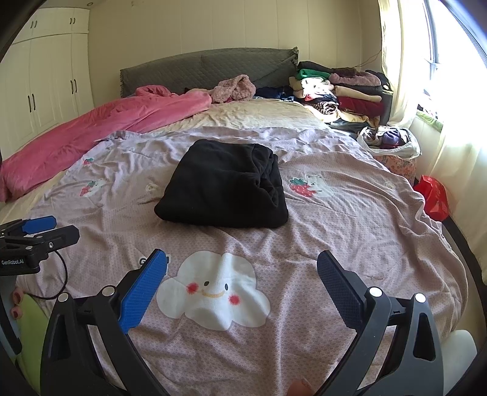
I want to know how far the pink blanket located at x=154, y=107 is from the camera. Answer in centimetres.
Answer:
91.7 cm
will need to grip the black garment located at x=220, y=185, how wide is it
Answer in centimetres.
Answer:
19.3 cm
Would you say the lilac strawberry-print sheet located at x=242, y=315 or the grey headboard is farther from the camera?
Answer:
the grey headboard
